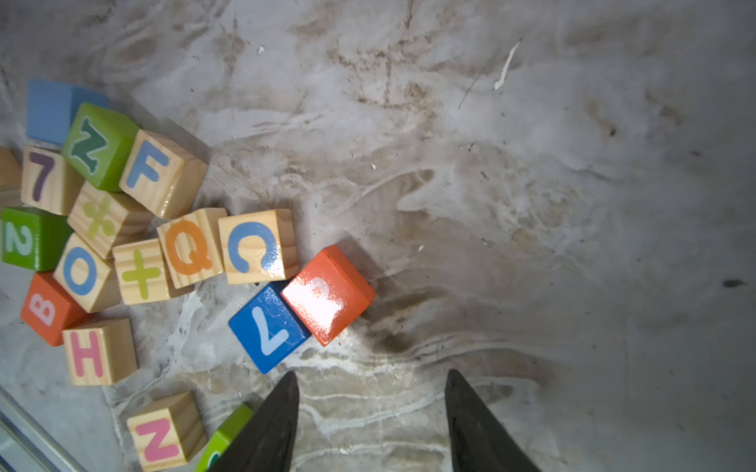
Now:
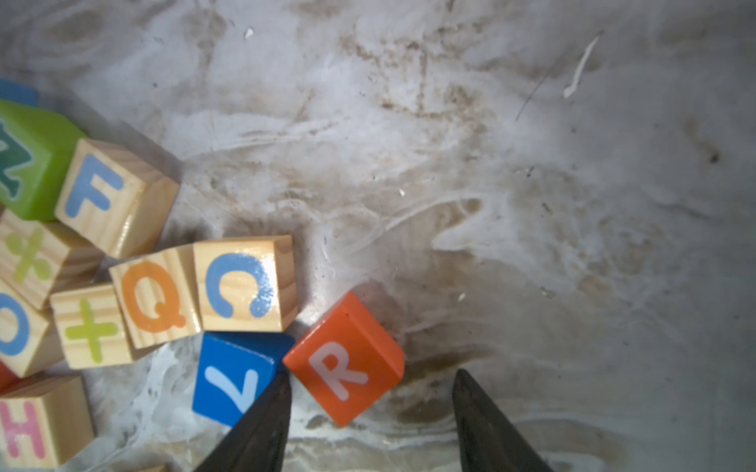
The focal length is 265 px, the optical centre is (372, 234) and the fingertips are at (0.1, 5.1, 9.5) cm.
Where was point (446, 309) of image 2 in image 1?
[408, 258]
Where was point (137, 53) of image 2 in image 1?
[180, 67]
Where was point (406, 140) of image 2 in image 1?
[377, 125]
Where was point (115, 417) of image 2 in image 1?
[154, 352]
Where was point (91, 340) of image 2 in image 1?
[141, 281]
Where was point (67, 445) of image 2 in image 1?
[119, 367]
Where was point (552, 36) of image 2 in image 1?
[484, 44]
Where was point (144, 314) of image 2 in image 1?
[181, 260]
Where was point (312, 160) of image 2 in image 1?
[306, 143]
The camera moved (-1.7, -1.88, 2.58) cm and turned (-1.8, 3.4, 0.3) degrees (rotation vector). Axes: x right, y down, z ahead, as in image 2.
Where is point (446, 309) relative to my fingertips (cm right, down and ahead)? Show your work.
Match in image 1: (408, 258)
Lens distortion: small
Corrected for the turn = (408, 258) rotated by (1.8, -3.4, -0.3) degrees = (392, 249)
Shift in y = 249 − 309 = -60 px
Pixels from centre = 249 − 234 = 15 px
Depth = (focal length × move down − pixels from centre × move ahead) / shift = (265 × (-1.88) − 15 × 2.58) / (-60) = (-498.2 − 38.7) / (-60) = -536.9 / (-60) = 8.9 cm
Right of the camera = (x − centre x) × depth / focal length = (446 − 372) × 8.9 / 265 = 2.5 cm
Down from the camera = (y − centre y) × depth / focal length = (309 − 234) × 8.9 / 265 = 2.5 cm
Offset = (right, down, depth) − fingertips = (2.5, 2.5, 8.9) − (0.1, 5.1, 9.5) = (2.4, -2.6, -0.6) cm
Between the fingers? no
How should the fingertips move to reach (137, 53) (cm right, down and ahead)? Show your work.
Match in image 1: (180, 67)
Lens distortion: small
Corrected for the turn = (180, 67) rotated by (1.8, -3.4, -0.3) degrees = (149, 48)
Shift in x = 149 − 137 = 12 px
Pixels from centre = 149 − 372 = -223 px
Depth = (focal length × move right − pixels from centre × move ahead) / shift = (265 × (-1.7) − (-223) × 2.58) / 12 = (-450.5 − (-575.34)) / 12 = 124.84 / 12 = 10.4 cm
Right of the camera ≈ -9.2 cm
Down from the camera ≈ -6.6 cm
Offset = (right, down, depth) − fingertips = (-9.2, -6.6, 10.4) − (0.1, 5.1, 9.5) = (-9.3, -11.7, 0.9) cm
Between the fingers? no
